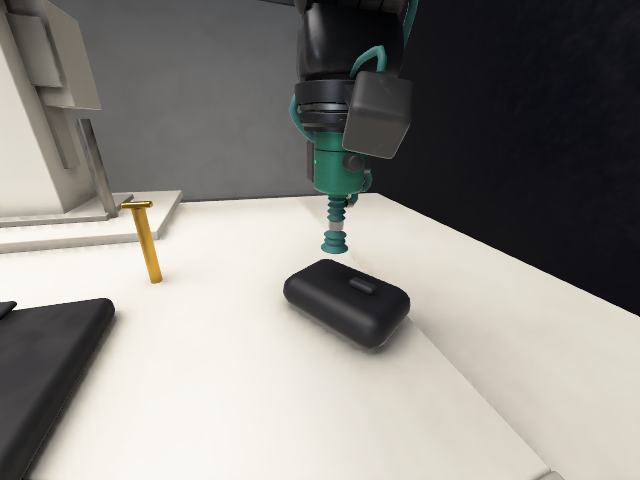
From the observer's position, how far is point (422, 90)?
164.5cm

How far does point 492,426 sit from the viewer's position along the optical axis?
0.524 ft

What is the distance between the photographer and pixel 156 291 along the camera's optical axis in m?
0.273

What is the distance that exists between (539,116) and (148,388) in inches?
57.49

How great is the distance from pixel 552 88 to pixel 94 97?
56.65 inches

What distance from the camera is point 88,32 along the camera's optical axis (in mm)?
2478

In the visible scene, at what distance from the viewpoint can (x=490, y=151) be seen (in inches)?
49.60

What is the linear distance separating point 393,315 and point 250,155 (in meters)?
3.495

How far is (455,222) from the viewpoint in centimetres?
150.3

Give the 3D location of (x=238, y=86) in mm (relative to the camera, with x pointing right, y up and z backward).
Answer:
(-952, 1793, -3029)

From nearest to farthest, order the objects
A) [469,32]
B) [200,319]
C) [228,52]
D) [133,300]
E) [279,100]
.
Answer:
[200,319] → [133,300] → [469,32] → [228,52] → [279,100]

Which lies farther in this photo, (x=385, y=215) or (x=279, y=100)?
(x=279, y=100)

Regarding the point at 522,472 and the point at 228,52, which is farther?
the point at 228,52

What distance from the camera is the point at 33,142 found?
36.1cm

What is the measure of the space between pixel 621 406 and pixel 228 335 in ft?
1.042

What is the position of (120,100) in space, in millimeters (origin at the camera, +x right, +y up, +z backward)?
(-2112, 1477, -2746)

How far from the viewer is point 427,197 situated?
1698 millimetres

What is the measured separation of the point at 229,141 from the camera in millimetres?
3225

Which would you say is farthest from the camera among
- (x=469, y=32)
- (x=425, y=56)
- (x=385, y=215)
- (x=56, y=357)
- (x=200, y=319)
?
(x=425, y=56)

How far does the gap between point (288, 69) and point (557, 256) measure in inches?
128.15

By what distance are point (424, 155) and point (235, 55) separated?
253.7 cm

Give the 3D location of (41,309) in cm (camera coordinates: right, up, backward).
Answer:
(-22.6, -5.6, -21.0)
